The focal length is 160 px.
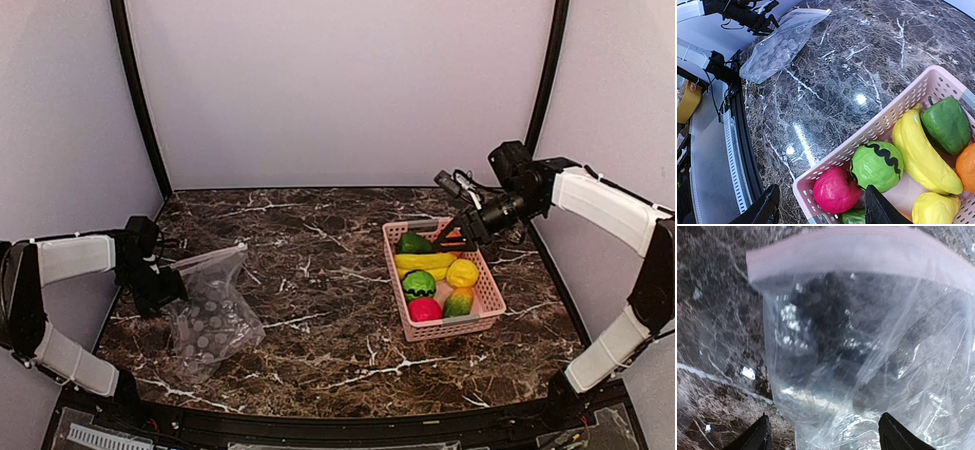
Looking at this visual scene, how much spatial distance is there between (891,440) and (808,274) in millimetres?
112

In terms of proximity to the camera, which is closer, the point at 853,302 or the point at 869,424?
the point at 853,302

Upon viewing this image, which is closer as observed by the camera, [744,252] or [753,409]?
[744,252]

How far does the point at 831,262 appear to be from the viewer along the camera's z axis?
9.6 cm

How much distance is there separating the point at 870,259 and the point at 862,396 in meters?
0.105

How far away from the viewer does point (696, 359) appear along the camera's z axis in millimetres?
93

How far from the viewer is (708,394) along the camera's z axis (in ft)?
0.326

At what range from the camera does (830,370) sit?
0.112 m

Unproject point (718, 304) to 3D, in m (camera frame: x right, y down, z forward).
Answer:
(-0.068, -0.022, 0.088)

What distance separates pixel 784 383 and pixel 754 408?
3.5 cm

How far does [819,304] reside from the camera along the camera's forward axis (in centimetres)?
10.1

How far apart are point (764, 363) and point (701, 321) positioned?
0.054 meters

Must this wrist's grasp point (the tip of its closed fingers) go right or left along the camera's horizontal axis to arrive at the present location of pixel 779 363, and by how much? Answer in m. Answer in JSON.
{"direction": "left", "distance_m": 0.031}

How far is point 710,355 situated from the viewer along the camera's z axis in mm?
94

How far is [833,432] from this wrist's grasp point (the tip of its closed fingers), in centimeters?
4.6

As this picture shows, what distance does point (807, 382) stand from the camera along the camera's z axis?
111 millimetres

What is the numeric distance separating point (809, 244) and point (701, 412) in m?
0.158

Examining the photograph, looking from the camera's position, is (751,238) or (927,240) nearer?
(751,238)

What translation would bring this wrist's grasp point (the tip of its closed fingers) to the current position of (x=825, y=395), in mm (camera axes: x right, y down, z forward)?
(0, -11, 24)

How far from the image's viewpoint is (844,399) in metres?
0.120

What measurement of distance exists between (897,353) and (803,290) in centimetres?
8.8

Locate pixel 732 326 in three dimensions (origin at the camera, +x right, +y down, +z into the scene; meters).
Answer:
(-0.058, -0.008, 0.094)

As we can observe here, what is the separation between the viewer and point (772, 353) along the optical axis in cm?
10.2

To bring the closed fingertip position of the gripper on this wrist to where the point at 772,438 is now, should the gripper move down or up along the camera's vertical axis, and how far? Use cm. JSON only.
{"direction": "down", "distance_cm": 3.5}

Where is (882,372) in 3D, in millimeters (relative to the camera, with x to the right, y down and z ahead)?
(49, 27, 121)
